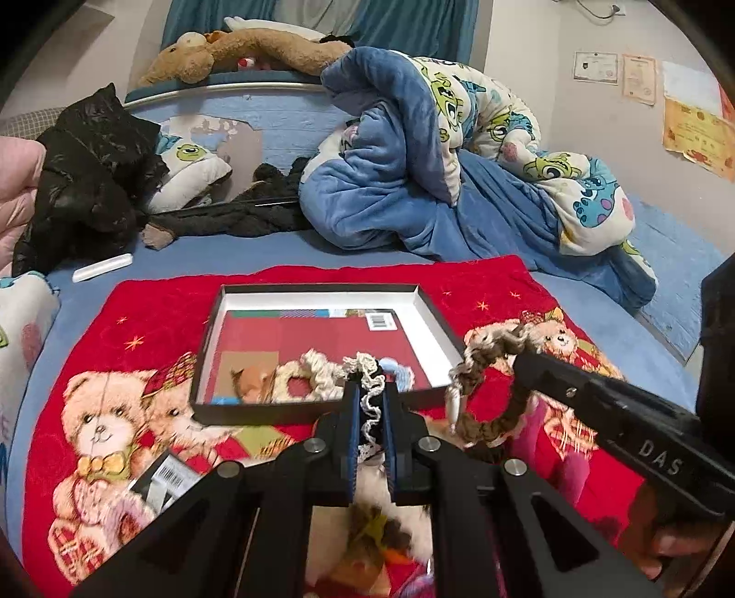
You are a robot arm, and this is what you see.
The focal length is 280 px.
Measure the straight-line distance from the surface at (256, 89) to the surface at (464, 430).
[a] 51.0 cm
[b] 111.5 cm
b
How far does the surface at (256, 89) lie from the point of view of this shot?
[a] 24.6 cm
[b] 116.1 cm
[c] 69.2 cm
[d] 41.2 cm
c
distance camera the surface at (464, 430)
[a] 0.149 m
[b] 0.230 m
a
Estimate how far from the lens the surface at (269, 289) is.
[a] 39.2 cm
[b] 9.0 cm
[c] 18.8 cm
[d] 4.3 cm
a
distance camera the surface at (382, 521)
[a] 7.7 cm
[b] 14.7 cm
b
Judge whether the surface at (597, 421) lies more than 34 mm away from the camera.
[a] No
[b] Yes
b
